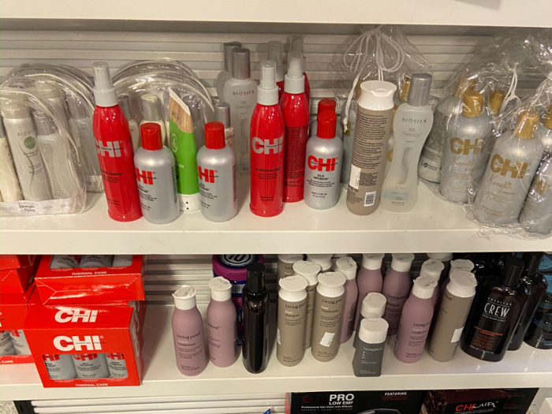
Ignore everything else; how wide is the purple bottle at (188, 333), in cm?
5 centimetres.
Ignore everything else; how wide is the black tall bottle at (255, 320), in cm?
4 centimetres.
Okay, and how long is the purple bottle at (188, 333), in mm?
161 millimetres.
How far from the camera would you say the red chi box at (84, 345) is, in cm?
123 centimetres.
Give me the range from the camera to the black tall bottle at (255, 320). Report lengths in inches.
50 inches.
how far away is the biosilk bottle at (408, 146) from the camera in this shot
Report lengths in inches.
46 inches.
